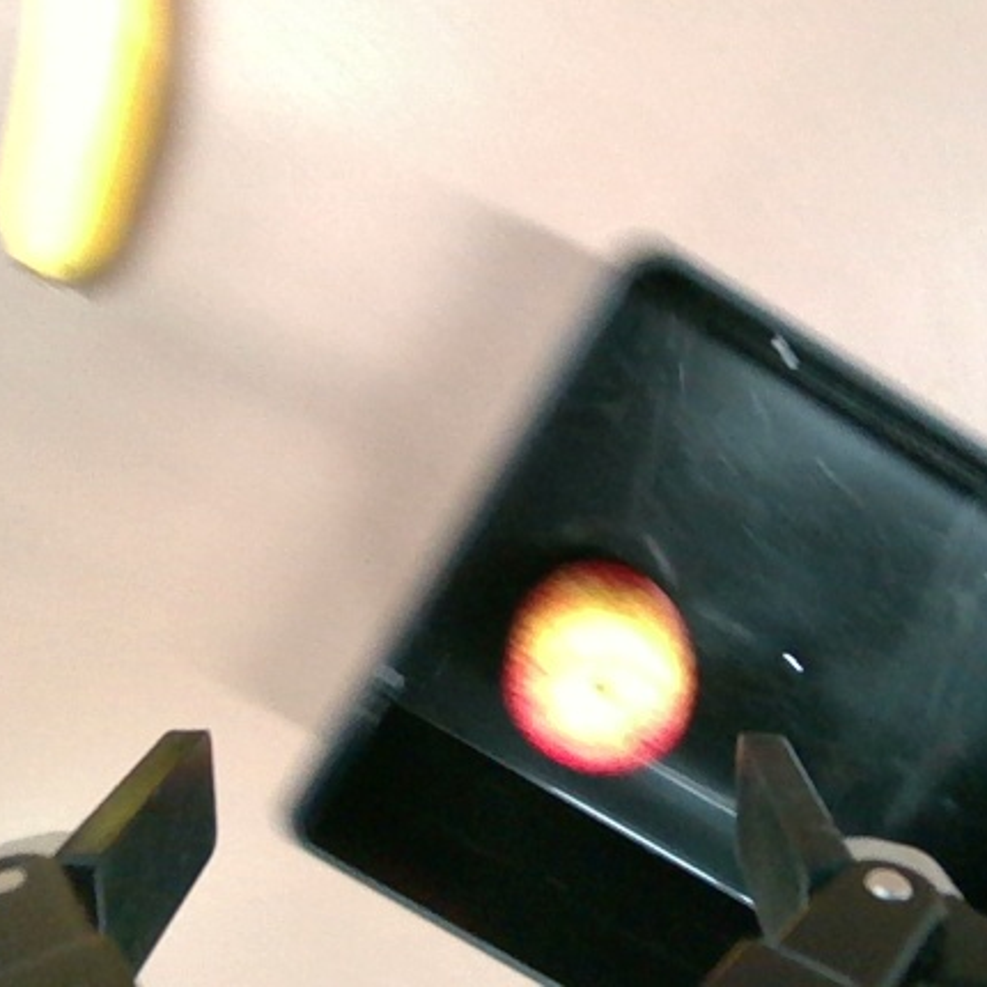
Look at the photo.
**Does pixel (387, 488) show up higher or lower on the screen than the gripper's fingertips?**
Higher.

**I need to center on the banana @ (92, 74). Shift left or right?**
left

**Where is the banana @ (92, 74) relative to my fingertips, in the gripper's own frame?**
Left by 15.1 centimeters, up by 18.4 centimeters, forward by 17.8 centimeters.

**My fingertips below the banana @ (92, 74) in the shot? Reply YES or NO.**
YES.

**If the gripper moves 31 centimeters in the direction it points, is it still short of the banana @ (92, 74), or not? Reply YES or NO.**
NO.

